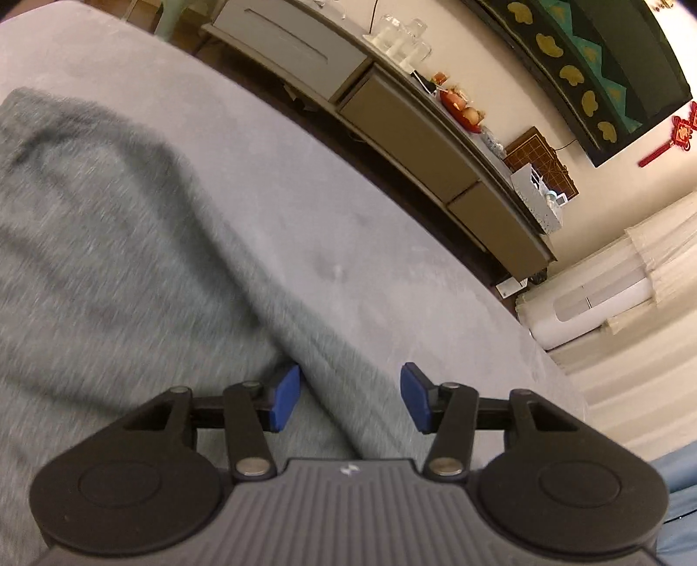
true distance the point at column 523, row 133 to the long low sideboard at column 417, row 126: 628 millimeters
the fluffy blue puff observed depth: Not in this picture
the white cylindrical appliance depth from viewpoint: 1349 millimeters
